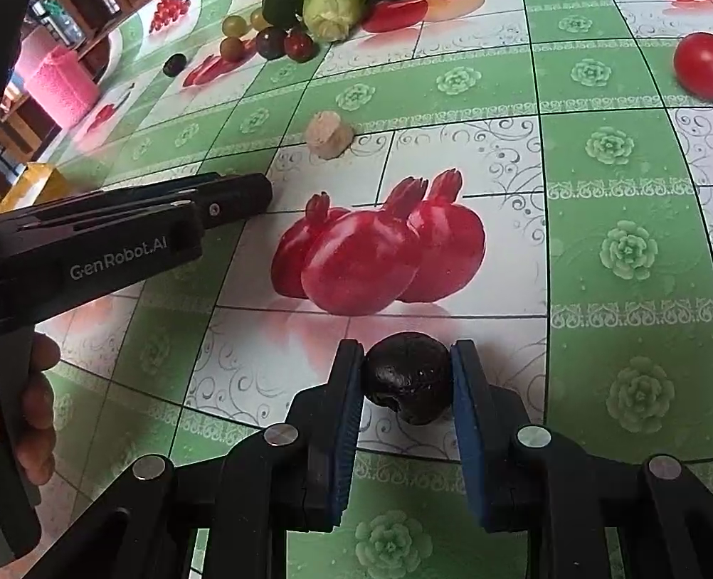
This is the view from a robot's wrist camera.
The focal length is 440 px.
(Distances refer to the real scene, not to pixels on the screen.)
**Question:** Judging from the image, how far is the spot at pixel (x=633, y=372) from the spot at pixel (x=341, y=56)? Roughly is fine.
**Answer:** 25 centimetres

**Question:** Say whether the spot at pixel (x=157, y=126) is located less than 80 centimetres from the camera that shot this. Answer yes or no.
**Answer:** yes

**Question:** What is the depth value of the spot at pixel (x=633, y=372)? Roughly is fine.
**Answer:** 10 centimetres

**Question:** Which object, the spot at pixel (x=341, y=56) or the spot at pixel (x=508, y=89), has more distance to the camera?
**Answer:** the spot at pixel (x=341, y=56)

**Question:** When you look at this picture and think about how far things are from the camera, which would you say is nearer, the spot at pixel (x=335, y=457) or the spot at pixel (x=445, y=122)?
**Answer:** the spot at pixel (x=335, y=457)

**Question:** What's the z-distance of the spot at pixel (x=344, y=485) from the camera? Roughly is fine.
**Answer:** 8 centimetres

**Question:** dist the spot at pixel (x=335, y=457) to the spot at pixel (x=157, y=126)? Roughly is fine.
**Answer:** 33 centimetres

